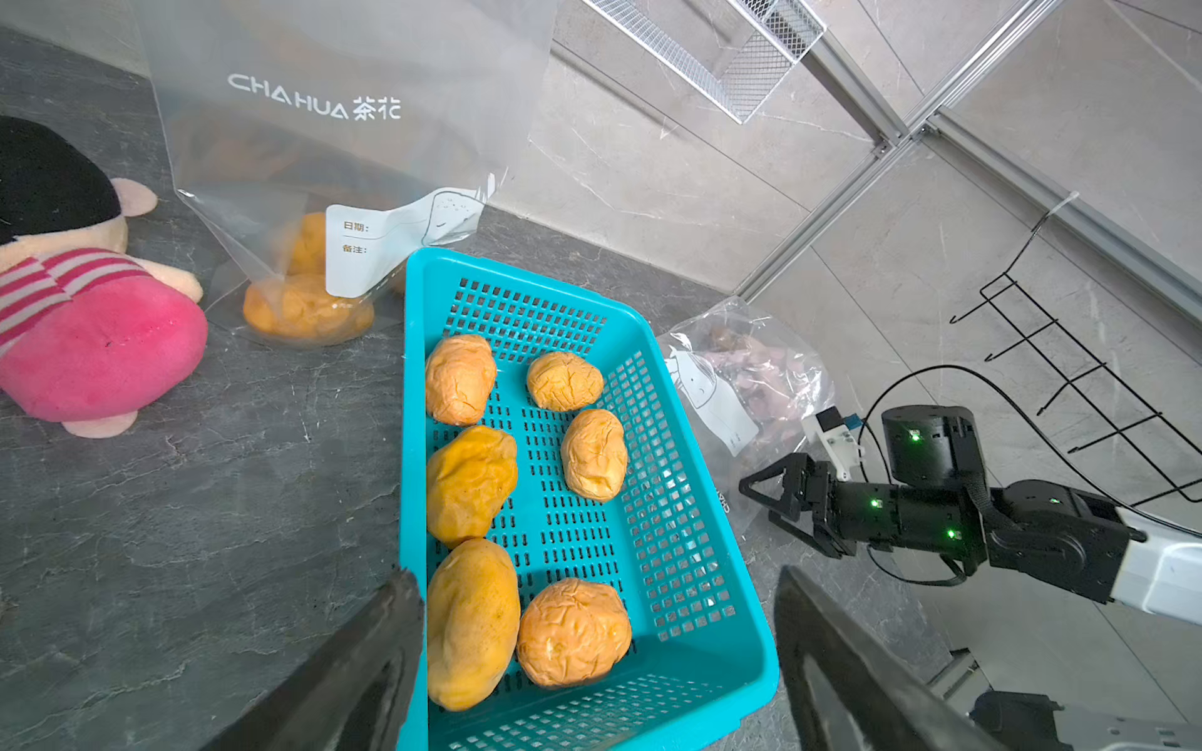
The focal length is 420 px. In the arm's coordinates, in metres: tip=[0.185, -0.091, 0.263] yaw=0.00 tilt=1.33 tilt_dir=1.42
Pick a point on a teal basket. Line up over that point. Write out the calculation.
Teal basket: pixel (695, 676)
Going straight down, the gripper lands at: (418, 715)
Gap right in the image ~ 0.191 m
Gap up in the image ~ 0.039 m
Image right, in the arm's axes = (cos(yaw), sin(yaw)) = (cos(0.00), sin(0.00)) = (1.000, 0.000)
Image up, in the arm's axes = (-sin(yaw), cos(yaw)) = (0.000, 1.000)
Move = gap right * image right + gap up * image up = 0.191 * (1.000, 0.000) + 0.039 * (0.000, 1.000) = (0.191, 0.039) m
Target = tip + move = (0.185, -0.091) + (0.191, 0.039) = (0.376, -0.052) m
Length of the move = sqrt(0.191**2 + 0.039**2) = 0.195 m
Lined up before the move (within 0.02 m)? 0.195 >= 0.02, so no
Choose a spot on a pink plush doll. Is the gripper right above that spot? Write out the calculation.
Pink plush doll: pixel (102, 319)
Going straight down, the gripper lands at: (418, 715)
Gap right in the image ~ -0.222 m
Gap up in the image ~ 0.159 m
Image right, in the arm's axes = (cos(yaw), sin(yaw)) = (cos(0.00), sin(0.00)) = (1.000, 0.000)
Image up, in the arm's axes = (-sin(yaw), cos(yaw)) = (0.000, 1.000)
Move = gap right * image right + gap up * image up = -0.222 * (1.000, 0.000) + 0.159 * (0.000, 1.000) = (-0.222, 0.159) m
Target = tip + move = (0.185, -0.091) + (-0.222, 0.159) = (-0.037, 0.068) m
Length of the move = sqrt((-0.222)**2 + 0.159**2) = 0.273 m
Lined up (within 0.02 m)? 0.273 >= 0.02, so no
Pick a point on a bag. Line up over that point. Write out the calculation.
Bag: pixel (335, 113)
Going straight down, the gripper lands at: (418, 715)
Gap right in the image ~ -0.140 m
Gap up in the image ~ 0.212 m
Image right, in the arm's axes = (cos(yaw), sin(yaw)) = (cos(0.00), sin(0.00)) = (1.000, 0.000)
Image up, in the arm's axes = (-sin(yaw), cos(yaw)) = (0.000, 1.000)
Move = gap right * image right + gap up * image up = -0.140 * (1.000, 0.000) + 0.212 * (0.000, 1.000) = (-0.140, 0.212) m
Target = tip + move = (0.185, -0.091) + (-0.140, 0.212) = (0.045, 0.121) m
Length of the move = sqrt((-0.140)**2 + 0.212**2) = 0.254 m
Lined up before the move (within 0.02 m)? 0.254 >= 0.02, so no
